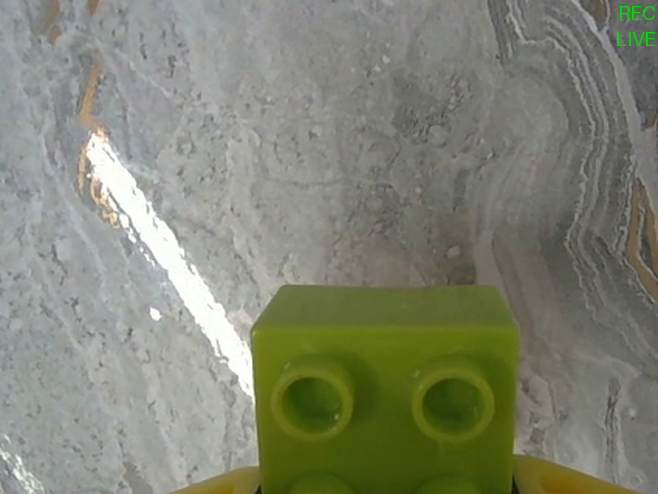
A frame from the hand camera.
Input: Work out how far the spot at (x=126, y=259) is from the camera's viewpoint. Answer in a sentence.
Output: It's 136 millimetres away.
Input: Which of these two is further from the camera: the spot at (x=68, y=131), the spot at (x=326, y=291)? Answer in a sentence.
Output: The spot at (x=68, y=131) lies farther out.
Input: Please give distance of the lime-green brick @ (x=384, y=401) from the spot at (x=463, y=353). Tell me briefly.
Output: Close to 12 millimetres.
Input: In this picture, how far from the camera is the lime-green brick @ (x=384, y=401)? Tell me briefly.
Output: Somewhere near 75 millimetres.
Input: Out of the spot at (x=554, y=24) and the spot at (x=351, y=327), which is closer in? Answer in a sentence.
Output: The spot at (x=351, y=327) is closer.
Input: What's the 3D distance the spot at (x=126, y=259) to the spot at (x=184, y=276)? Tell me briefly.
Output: About 14 millimetres.
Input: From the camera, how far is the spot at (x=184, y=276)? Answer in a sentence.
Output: I'd say 135 millimetres.
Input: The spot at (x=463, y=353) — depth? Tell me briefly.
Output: Roughly 73 millimetres from the viewpoint.
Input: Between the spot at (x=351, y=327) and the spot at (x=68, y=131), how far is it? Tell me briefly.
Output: About 88 millimetres.
